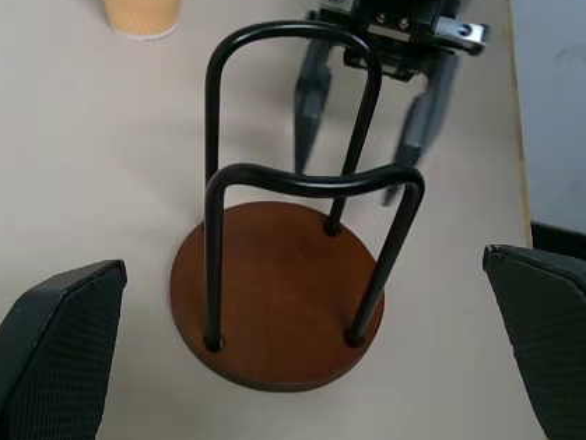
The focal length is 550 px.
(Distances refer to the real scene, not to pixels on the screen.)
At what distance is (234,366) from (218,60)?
0.12m

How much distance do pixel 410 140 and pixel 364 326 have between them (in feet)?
0.26

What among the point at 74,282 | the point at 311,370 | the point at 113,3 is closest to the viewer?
the point at 74,282

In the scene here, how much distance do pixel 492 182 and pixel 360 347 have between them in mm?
147

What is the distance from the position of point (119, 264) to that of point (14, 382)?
42 mm

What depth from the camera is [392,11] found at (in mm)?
227

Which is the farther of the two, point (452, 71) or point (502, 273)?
point (452, 71)

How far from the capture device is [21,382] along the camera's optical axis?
6.2cm

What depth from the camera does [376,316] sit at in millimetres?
254

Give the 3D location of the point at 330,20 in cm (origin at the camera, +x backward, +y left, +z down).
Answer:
(-23.8, -1.6, -8.6)

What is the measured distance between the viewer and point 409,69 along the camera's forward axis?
9.86 inches

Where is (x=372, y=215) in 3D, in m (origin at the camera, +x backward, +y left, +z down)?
(-0.300, -0.042, -0.002)

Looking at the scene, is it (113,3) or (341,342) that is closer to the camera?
(341,342)

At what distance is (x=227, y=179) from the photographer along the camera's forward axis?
150 millimetres

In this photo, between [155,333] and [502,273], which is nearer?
[502,273]

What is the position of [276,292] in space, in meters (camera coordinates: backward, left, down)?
(-0.252, 0.008, 0.033)

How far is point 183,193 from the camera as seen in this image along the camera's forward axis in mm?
287

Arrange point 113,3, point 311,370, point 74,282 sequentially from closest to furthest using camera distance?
point 74,282 < point 311,370 < point 113,3

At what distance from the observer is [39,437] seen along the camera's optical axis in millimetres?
66

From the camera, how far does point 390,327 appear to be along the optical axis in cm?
26.0

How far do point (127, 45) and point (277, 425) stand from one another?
0.27 m

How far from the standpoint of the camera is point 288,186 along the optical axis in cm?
14.7

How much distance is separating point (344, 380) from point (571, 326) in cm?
16.9
